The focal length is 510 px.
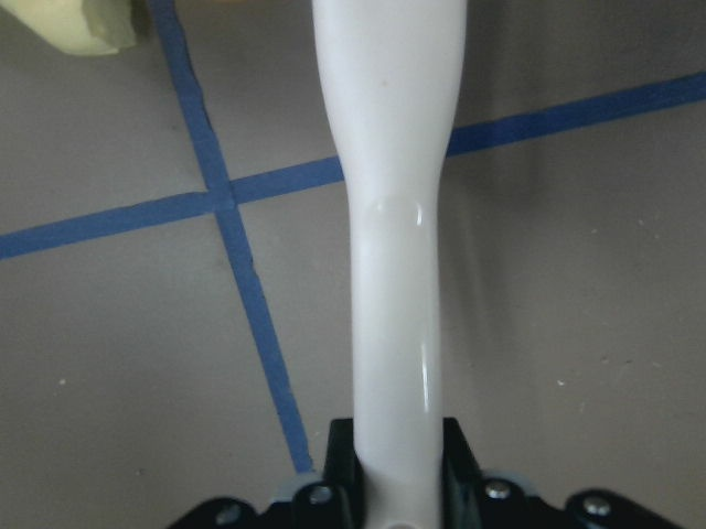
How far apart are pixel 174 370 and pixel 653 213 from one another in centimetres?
20.6

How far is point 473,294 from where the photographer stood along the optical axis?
209mm

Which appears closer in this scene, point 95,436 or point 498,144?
point 498,144

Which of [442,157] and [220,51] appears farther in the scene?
[220,51]

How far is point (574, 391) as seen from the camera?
22.2 centimetres

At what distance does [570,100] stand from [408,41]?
0.09 m

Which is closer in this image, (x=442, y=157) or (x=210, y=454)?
(x=442, y=157)

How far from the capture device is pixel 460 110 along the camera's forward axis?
0.19 meters

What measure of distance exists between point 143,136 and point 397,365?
0.13 m

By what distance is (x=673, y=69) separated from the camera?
7.16 inches

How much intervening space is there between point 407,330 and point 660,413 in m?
0.16

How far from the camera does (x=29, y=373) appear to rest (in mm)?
225

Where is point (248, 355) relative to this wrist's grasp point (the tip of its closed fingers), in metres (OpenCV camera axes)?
(-0.058, -0.020, 0.059)

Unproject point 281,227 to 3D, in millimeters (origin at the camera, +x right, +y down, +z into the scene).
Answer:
(-29, -15, 202)

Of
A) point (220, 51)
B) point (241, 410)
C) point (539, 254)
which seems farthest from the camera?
point (241, 410)

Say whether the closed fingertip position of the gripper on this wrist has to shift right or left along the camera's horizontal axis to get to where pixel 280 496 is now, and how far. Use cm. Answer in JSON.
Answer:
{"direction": "left", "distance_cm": 2.9}

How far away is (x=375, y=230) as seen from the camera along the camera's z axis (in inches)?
5.05

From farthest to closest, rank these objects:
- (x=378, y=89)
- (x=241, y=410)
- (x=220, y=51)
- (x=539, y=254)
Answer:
(x=241, y=410) → (x=539, y=254) → (x=220, y=51) → (x=378, y=89)

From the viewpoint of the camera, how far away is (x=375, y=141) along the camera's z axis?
4.92 inches

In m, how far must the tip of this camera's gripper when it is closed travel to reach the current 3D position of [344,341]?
0.06

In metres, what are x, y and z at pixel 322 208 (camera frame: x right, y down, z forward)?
(-0.012, -0.023, 0.200)

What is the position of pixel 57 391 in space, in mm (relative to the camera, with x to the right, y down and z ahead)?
(-132, 56, 228)

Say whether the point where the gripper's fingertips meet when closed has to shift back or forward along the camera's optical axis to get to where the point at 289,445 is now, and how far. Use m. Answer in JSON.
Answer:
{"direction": "forward", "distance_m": 0.073}

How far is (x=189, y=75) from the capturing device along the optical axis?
18.6 centimetres

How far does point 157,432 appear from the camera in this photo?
233 millimetres

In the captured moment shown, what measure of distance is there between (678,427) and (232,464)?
0.20 metres
